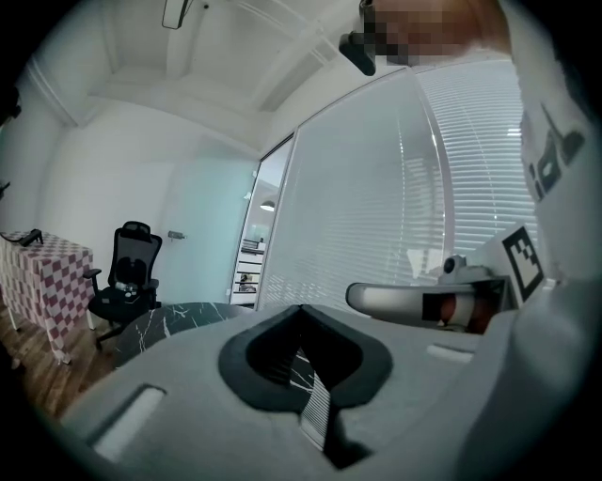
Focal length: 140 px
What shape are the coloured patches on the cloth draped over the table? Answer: Diamond-like checks
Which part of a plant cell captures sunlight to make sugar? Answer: The chloroplast
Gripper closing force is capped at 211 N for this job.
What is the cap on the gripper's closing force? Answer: The gripper's closing force is capped at 211 N.
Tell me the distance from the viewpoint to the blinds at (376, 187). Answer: 58.2 centimeters
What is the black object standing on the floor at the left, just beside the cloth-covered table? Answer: An office chair
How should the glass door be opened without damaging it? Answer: Pull or push it gently by its handle and don't let it slam.
